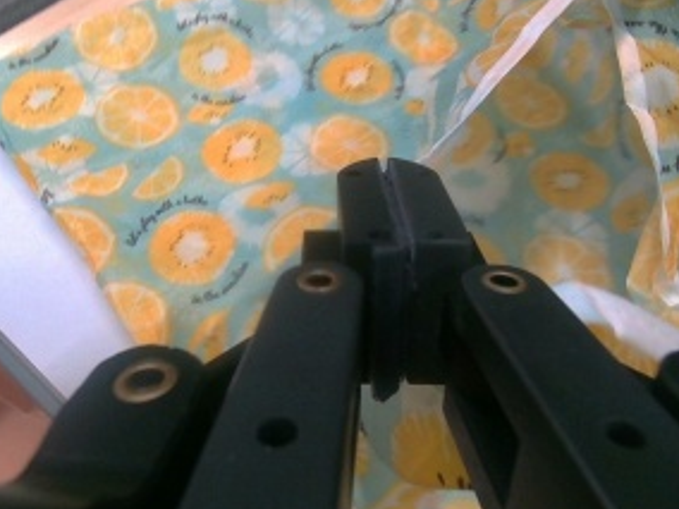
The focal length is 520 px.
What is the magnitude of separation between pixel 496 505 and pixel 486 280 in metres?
0.033

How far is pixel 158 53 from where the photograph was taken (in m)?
0.332

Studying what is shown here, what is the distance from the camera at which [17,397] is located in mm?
226

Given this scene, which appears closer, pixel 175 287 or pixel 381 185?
pixel 381 185

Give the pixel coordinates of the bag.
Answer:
[560,123]

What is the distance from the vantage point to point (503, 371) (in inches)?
2.63

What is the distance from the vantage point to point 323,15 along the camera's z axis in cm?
36.0

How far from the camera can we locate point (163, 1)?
0.341 m

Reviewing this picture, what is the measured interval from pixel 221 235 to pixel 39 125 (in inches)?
5.13

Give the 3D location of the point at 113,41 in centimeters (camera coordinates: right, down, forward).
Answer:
(-14.4, -13.5, 33.0)

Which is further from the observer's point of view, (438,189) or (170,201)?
(170,201)

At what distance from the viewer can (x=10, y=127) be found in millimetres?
298

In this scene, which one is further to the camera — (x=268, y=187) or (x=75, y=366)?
(x=268, y=187)

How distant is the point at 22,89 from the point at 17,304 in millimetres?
136

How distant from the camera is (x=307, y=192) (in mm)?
297

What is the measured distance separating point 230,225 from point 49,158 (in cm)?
11.2

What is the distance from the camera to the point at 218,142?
1.025 ft

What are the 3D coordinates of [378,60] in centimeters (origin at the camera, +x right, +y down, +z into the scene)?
(2.7, -13.1, 34.9)
